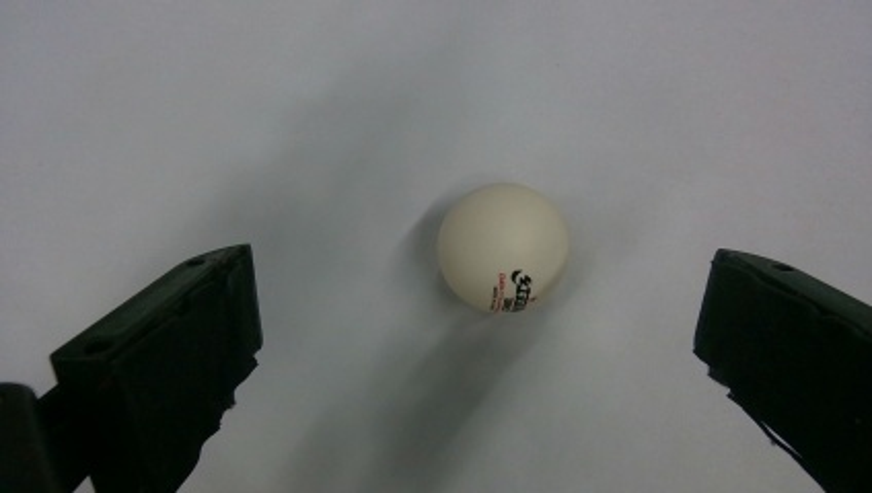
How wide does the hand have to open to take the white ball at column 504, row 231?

My estimate is 37 mm.

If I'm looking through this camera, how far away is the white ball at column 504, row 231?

Its depth is about 122 mm.

